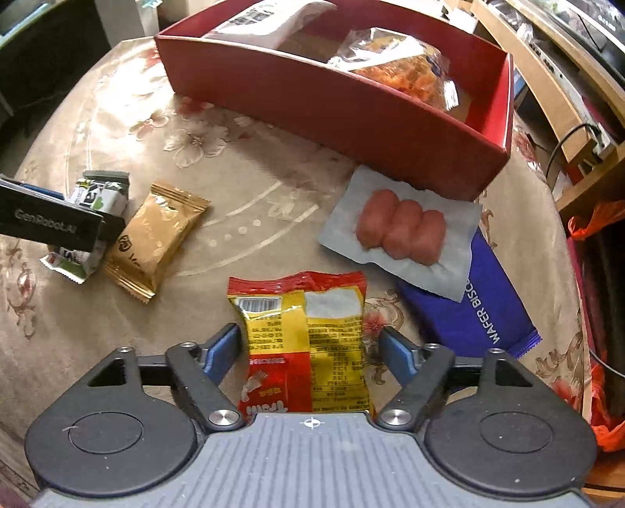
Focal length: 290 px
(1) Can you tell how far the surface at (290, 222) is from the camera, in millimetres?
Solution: 176 mm
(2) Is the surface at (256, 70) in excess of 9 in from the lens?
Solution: No
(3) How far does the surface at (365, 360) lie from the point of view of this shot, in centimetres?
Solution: 15.0 cm
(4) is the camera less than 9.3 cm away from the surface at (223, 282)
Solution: No
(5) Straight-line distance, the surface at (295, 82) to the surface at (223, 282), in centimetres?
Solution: 12.8 cm
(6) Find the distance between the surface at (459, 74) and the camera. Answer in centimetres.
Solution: 22.1 cm
